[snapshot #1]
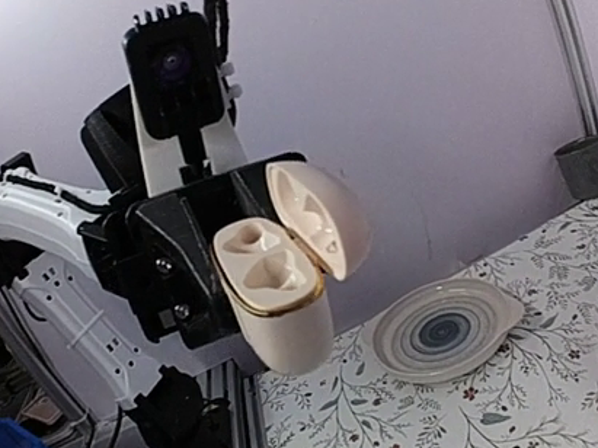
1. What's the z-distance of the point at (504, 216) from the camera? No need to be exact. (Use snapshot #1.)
0.79 meters.
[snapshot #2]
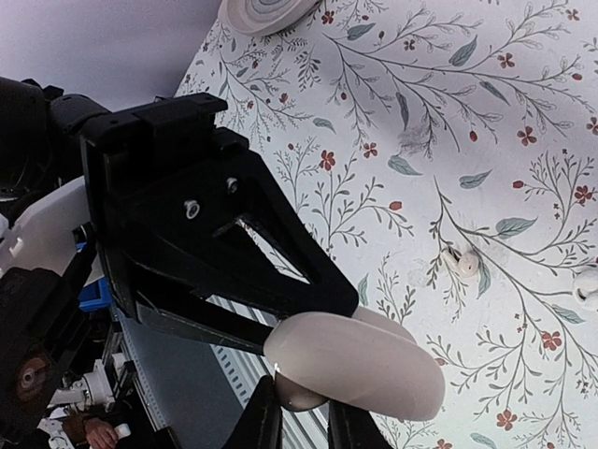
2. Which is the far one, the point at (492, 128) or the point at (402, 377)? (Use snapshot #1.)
The point at (492, 128).
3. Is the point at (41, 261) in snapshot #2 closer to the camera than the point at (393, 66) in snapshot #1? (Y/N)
Y.
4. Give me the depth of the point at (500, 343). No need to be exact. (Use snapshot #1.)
0.55 meters.
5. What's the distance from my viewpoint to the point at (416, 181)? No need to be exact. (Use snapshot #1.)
0.75 meters.
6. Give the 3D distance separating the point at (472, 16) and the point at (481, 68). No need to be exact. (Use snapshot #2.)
0.05 meters.
